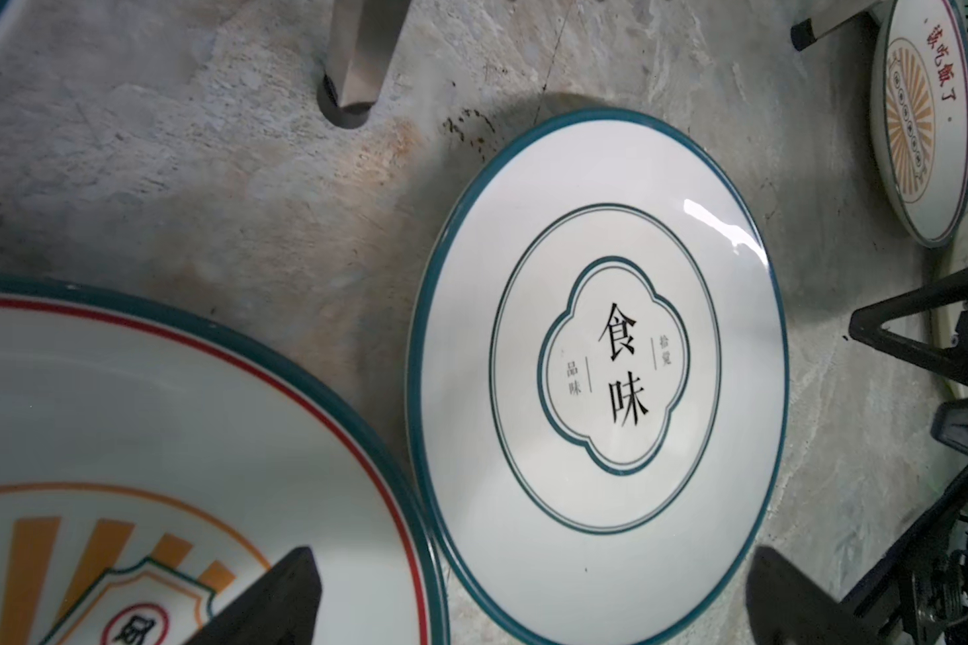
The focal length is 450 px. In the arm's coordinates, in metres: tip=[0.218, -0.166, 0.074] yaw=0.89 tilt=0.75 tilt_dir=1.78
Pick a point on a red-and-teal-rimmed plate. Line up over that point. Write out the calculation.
Red-and-teal-rimmed plate: at (128, 456)
Spot straight below the gripper: (443, 499)
Offset right in the picture ≈ -0.078 m
Offset up in the picture ≈ 0.020 m
Picture right, in the arm's axes = (cos(yaw), sin(yaw)) = (cos(0.89), sin(0.89)) = (0.629, 0.777)
Picture up, in the arm's axes = (-sin(yaw), cos(yaw)) = (-0.777, 0.629)
Move = offset right · picture right + offset up · picture up = -0.078 · (0.629, 0.777) + 0.020 · (-0.777, 0.629) = (-0.065, -0.048) m
Target = tip + move = (0.218, -0.166) + (-0.065, -0.048) = (0.153, -0.214) m
Distance to move = √((-0.065)² + (-0.048)²) = 0.081 m
Lined up to begin with (within 0.02 m)? 0.081 ≥ 0.02, so no
